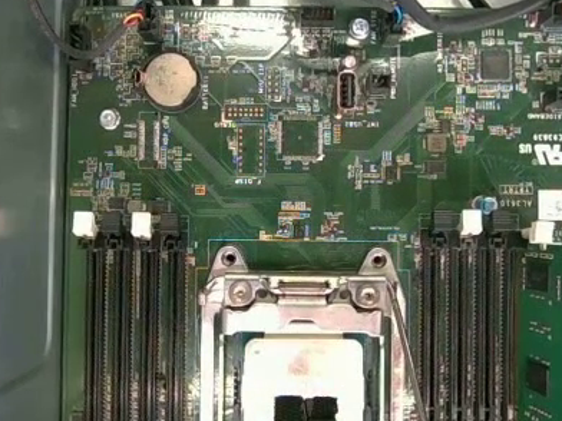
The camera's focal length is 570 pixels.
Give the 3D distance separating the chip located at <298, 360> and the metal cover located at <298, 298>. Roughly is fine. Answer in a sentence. The real-world distance between the chip located at <298, 360> and the metal cover located at <298, 298> is approximately 0.02 metres.
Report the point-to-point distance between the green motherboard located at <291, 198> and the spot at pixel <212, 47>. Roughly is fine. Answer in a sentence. The estimated distance from the spot at pixel <212, 47> to the green motherboard located at <291, 198> is 0.06 metres.
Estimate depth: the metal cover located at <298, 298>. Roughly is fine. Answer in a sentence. The range from the camera to the metal cover located at <298, 298> is 0.21 metres.
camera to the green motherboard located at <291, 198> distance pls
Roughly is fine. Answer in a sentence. Along the camera's viewing axis, the green motherboard located at <291, 198> is 0.21 metres out.
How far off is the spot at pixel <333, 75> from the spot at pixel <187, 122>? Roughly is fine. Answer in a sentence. The segment joining the spot at pixel <187, 122> and the spot at pixel <333, 75> has a length of 0.06 metres.
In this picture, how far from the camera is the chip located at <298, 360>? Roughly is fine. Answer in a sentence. Relative to the camera, the chip located at <298, 360> sits at a depth of 0.20 metres.
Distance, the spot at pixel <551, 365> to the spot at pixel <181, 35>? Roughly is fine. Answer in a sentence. The actual distance between the spot at pixel <551, 365> and the spot at pixel <181, 35> is close to 0.18 metres.
